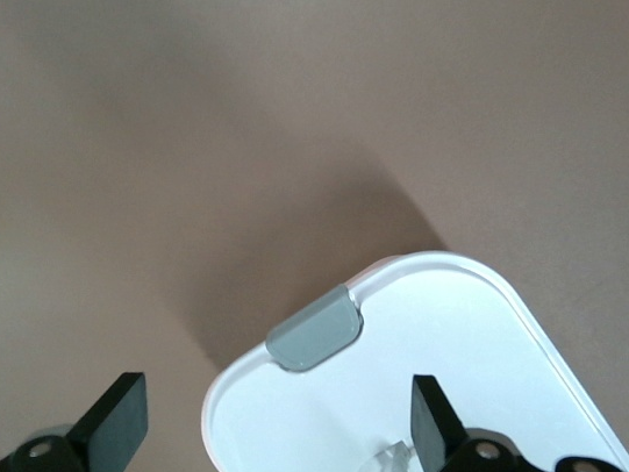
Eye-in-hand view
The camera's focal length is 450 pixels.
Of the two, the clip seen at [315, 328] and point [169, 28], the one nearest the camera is the clip seen at [315, 328].
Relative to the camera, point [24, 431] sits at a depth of 52.1 centimeters.
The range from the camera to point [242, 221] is 44.1 centimeters.
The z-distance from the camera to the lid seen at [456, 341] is 28.5 centimeters.
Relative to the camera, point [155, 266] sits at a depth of 46.2 centimeters.
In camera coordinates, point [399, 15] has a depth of 38.9 centimeters.
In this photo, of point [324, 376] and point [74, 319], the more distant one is point [74, 319].
